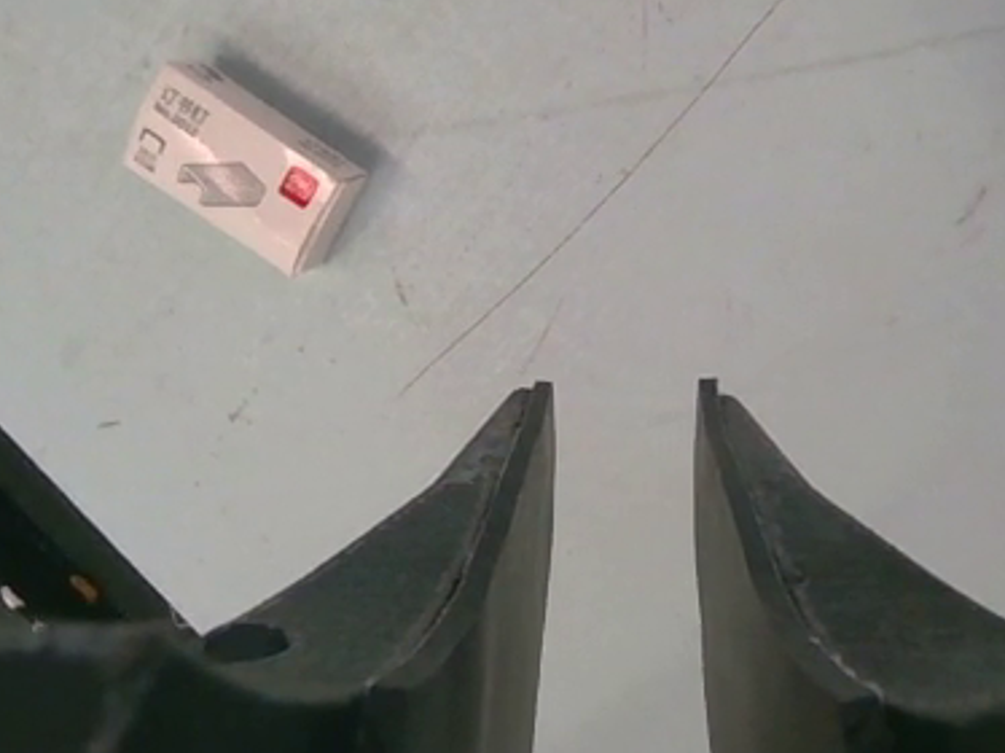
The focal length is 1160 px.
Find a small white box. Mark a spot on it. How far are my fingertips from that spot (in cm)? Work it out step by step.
Where the fingertips would meet: at (620, 411), depth: about 14.9 cm
Small white box: at (216, 146), depth: about 28.5 cm
Forward = object depth - fingertip depth = 28.5 - 14.9 = 13.6 cm
Right of the fingertips: about -10.1 cm
Down from the fingertips: about -5.0 cm
Distance = sqrt(forward^2 + right^2 + down^2) = sqrt(13.6^2 + (-10.1)^2 + (-5.0)^2) = 17.7 cm
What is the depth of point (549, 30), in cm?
28.7
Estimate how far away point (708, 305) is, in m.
0.29
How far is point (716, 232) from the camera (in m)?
0.29
